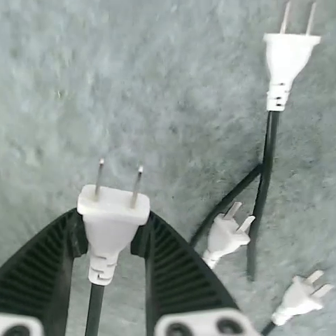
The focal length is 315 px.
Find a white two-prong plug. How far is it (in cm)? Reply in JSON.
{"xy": [113, 208], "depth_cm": 11.8}
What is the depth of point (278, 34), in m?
0.17
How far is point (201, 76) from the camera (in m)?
0.18
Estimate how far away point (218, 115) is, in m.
0.19
